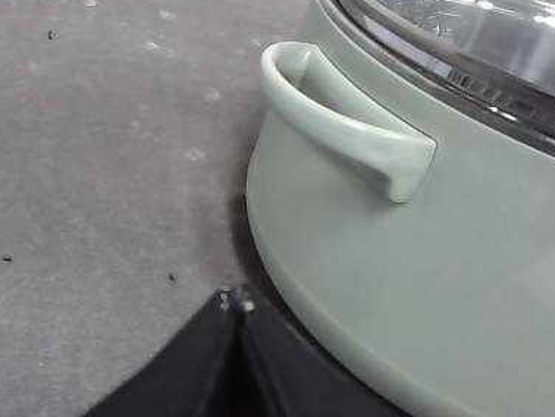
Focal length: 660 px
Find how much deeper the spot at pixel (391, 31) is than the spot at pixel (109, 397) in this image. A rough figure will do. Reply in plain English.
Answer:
I'd say 148 mm.
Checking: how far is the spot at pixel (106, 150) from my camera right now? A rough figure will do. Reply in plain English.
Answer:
378 mm or so.
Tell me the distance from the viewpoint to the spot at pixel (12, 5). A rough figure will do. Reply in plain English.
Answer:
Estimated at 497 mm.
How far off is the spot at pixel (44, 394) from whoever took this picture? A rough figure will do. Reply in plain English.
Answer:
Approximately 244 mm.
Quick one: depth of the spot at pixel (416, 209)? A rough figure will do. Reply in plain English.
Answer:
Roughly 235 mm.
